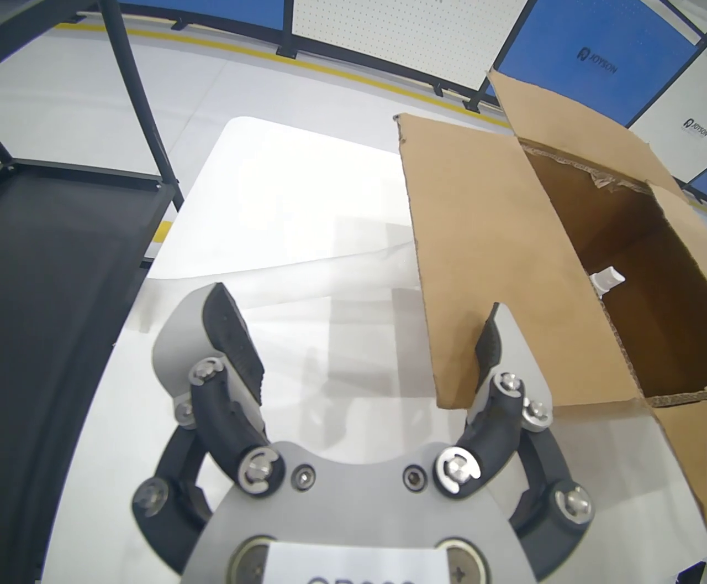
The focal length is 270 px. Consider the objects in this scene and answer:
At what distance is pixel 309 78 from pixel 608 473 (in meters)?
2.215

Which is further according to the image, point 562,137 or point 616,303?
point 616,303

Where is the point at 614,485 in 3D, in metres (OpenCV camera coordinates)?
(0.280, 0.214, 0.260)

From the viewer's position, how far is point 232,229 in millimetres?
303

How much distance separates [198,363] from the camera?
7.4cm

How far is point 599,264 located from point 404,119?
390mm

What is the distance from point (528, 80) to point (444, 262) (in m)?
2.660

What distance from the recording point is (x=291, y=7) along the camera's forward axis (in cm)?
156.0

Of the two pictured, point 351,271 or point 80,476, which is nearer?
point 80,476

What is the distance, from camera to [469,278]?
0.148 meters

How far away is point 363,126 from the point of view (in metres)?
1.550

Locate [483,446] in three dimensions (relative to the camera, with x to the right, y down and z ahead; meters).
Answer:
(0.031, 0.039, 0.066)

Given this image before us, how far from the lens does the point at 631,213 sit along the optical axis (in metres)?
0.305

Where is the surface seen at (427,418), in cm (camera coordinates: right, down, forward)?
(6.5, 12.3, 25.6)

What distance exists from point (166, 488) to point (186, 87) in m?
1.939

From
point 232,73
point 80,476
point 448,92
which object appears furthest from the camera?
point 448,92

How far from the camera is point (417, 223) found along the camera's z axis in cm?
16.0

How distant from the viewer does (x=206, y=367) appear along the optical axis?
0.073m

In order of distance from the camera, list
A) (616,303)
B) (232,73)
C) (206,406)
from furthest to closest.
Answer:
(232,73), (616,303), (206,406)

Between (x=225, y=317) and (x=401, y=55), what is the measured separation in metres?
2.425

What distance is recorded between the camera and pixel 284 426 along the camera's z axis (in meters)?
0.224

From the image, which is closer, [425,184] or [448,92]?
[425,184]

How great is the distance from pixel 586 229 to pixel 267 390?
42.2 centimetres
